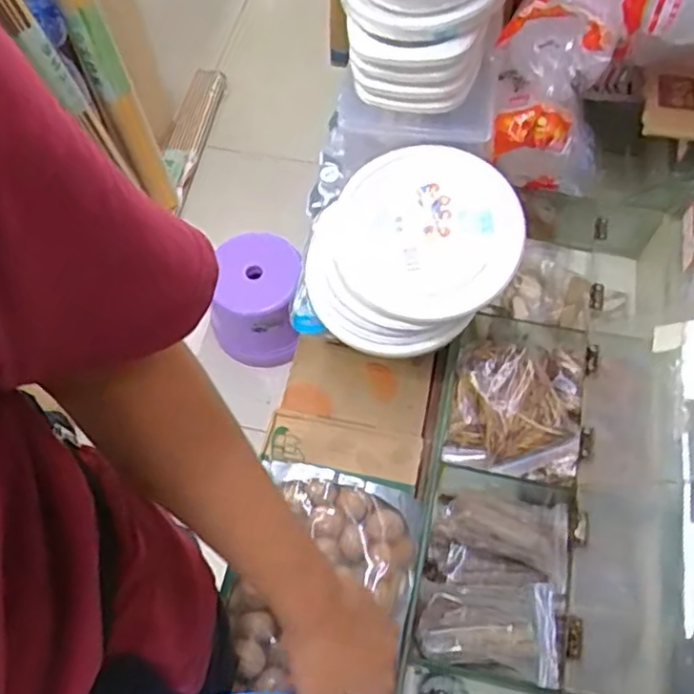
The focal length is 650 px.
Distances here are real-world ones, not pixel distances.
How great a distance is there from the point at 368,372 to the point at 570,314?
0.889ft

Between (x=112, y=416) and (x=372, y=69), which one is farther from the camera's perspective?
(x=372, y=69)

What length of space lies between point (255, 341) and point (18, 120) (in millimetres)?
1201

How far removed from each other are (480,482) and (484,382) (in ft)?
0.383

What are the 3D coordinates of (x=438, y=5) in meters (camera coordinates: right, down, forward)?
(0.093, -0.344, 0.656)

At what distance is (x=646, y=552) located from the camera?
0.670 metres

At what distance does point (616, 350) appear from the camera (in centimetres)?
77.6

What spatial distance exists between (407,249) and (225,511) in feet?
1.354

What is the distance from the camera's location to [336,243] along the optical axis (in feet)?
2.561

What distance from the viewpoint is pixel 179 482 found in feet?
1.365

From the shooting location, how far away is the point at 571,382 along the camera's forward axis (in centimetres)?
76.7

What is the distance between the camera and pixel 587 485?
27.04 inches

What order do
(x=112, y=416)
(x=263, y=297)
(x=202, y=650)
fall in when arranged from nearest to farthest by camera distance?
(x=112, y=416), (x=202, y=650), (x=263, y=297)

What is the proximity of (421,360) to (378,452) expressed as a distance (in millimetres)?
149

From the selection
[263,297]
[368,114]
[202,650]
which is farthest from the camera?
[263,297]

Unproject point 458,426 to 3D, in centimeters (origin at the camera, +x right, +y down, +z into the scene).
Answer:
(13.4, 9.6, 78.8)

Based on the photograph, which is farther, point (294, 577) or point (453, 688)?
point (453, 688)

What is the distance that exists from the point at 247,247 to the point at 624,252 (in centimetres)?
75.5

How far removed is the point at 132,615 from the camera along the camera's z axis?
0.381 meters

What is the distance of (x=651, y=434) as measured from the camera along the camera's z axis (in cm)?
68.8

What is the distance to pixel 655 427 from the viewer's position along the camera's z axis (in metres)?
0.689

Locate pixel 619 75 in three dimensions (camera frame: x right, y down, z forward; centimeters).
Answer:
(35.1, -35.0, 84.0)

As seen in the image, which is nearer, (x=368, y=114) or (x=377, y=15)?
(x=377, y=15)
